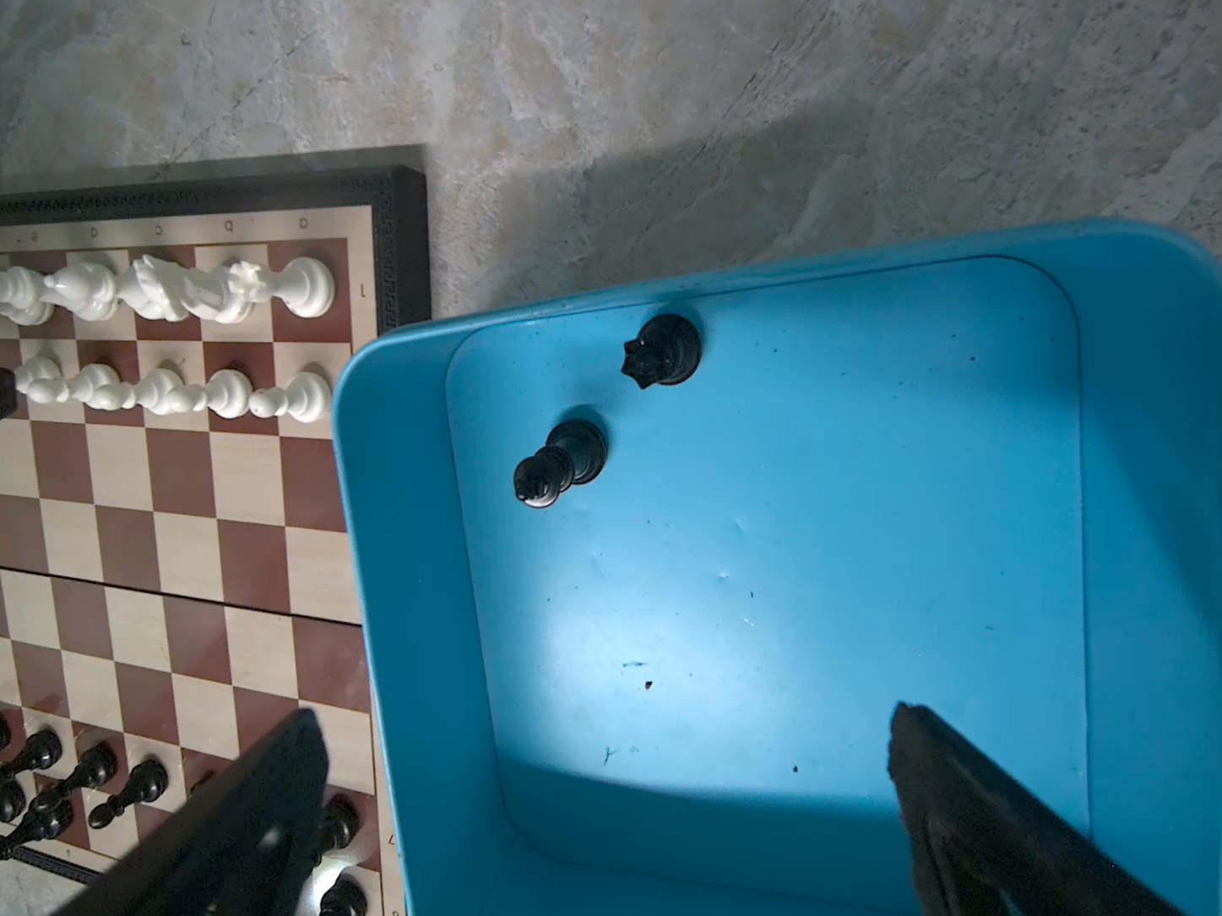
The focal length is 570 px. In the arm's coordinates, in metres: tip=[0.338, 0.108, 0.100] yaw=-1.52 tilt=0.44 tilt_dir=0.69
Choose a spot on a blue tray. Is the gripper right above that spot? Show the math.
Blue tray: at (385, 530)
Going straight down, the gripper lands at: (675, 547)
Offset right in the image ≈ -0.074 m
Offset up in the image ≈ 0.014 m
Image right, in the arm's axes = (cos(yaw), sin(yaw)) = (cos(-1.52), sin(-1.52)) = (0.051, -0.999)
Image up, in the arm's axes = (-sin(yaw), cos(yaw)) = (0.999, 0.051)
Move = offset right × image right + offset up × image up = -0.074 × (0.051, -0.999) + 0.014 × (0.999, 0.051) = (0.010, 0.075) m
Goal = tip + move = (0.338, 0.108) + (0.010, 0.075) = (0.348, 0.183) m
Length of the move = √(0.010² + 0.075²) = 0.076 m
Lined up (within 0.02 m)? 0.076 ≥ 0.02, so no
